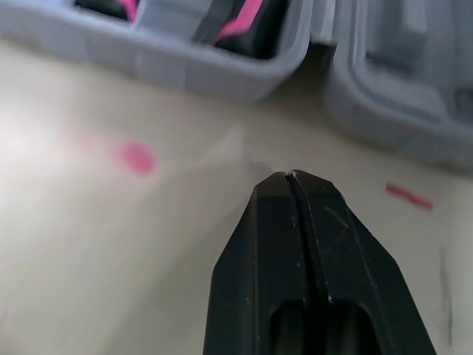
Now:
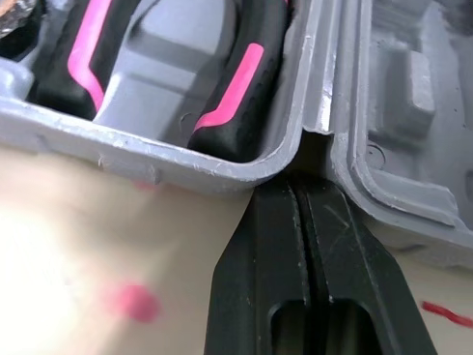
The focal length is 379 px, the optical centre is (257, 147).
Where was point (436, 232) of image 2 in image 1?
[424, 123]
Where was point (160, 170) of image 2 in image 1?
[189, 71]
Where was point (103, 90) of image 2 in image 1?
[136, 5]
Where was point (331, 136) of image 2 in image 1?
[334, 46]
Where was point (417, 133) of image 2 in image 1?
[411, 53]
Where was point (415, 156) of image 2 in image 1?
[409, 73]
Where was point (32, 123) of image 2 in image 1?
[81, 26]
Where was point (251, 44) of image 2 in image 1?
out of view
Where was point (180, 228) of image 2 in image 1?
[204, 129]
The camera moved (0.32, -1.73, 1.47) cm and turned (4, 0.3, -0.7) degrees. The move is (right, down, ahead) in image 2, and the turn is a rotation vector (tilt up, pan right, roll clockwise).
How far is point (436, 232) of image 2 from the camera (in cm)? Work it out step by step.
Same point in image 1: (424, 123)
Lens distortion: small
Without the rotation = (424, 123) rotated by (-4, -0.3, 0.7) degrees = (421, 152)
Disparity in y = 152 - 232 = -80 px
Pixels from centre = 152 - 147 = 5 px
Depth = (focal length * move down - pixels from centre * move ahead) / disparity = (379 * (-1.73) - 5 * 1.47) / (-80) = (-655.67 - 7.35) / (-80) = -663.02 / (-80) = 8.3 cm
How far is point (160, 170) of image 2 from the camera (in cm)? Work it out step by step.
Same point in image 1: (189, 71)
Lens distortion: small
Without the rotation = (189, 71) rotated by (-4, -0.3, 0.7) degrees = (189, 97)
Disparity in y = 97 - 170 = -73 px
Pixels from centre = 97 - 147 = -50 px
Depth = (focal length * move down - pixels from centre * move ahead) / disparity = (379 * (-1.73) - (-50) * 1.47) / (-73) = (-655.67 - (-73.5)) / (-73) = -582.17 / (-73) = 8.0 cm
